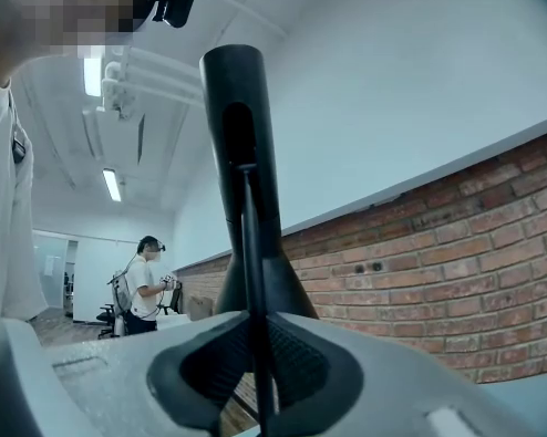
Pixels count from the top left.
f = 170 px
**Question:** Which is nearer in depth, the point at (341, 237) or the point at (197, 197)?
**Answer:** the point at (341, 237)

**Question:** Give me the depth of the point at (125, 214).
**Answer:** ~10 feet

**Question:** How much distance separates the camera from the point at (349, 191)?
**Answer:** ~2 feet

**Question:** I need the actual distance from the point at (125, 214) to the point at (197, 197), not the on-screen one.
**Answer:** ~9 feet

**Question:** Camera distance of the point at (173, 165)?
**Answer:** ~8 feet

**Question:** Tell me the distance from the camera to the point at (119, 164).
**Answer:** ~6 feet

